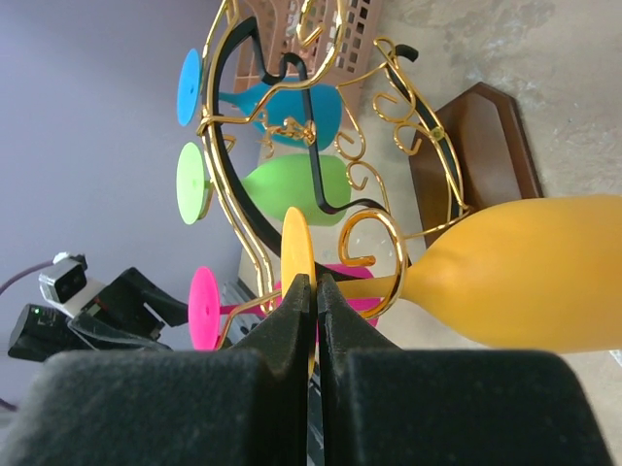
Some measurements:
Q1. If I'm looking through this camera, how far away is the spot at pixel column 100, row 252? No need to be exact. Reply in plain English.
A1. The spot at pixel column 100, row 252 is at a depth of 81 cm.

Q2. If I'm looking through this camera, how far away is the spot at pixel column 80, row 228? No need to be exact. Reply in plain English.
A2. The spot at pixel column 80, row 228 is at a depth of 78 cm.

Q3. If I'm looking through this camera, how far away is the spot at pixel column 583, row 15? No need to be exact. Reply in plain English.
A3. The spot at pixel column 583, row 15 is at a depth of 33 cm.

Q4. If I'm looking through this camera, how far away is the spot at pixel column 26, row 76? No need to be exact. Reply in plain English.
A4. The spot at pixel column 26, row 76 is at a depth of 66 cm.

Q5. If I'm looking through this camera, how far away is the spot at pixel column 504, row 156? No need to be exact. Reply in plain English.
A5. The spot at pixel column 504, row 156 is at a depth of 37 cm.

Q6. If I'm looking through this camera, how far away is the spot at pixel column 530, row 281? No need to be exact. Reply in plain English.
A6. The spot at pixel column 530, row 281 is at a depth of 15 cm.

